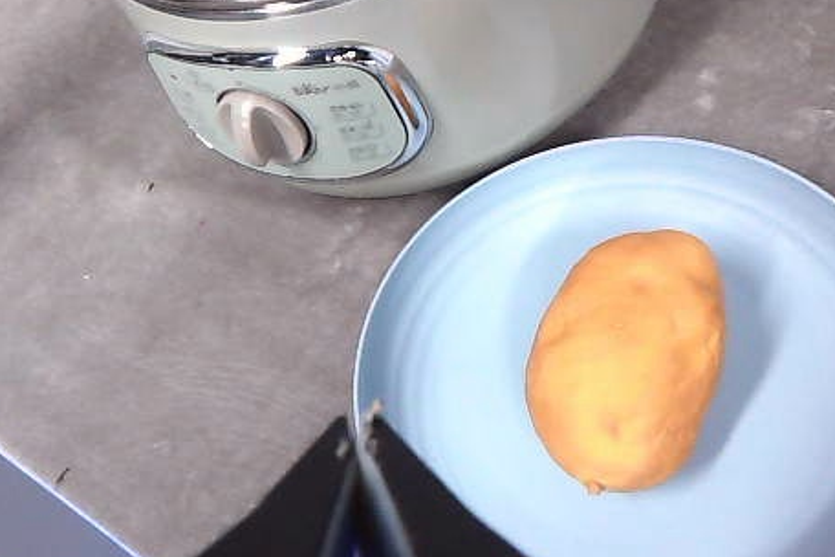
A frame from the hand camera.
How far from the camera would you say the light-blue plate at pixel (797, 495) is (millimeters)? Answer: approx. 281 mm
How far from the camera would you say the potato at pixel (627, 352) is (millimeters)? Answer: approx. 265 mm
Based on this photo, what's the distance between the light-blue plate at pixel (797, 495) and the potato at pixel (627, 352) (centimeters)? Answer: approx. 8.2 cm
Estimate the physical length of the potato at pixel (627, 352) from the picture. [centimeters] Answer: approx. 9.2 cm
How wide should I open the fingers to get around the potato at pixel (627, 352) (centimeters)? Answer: approx. 6.0 cm
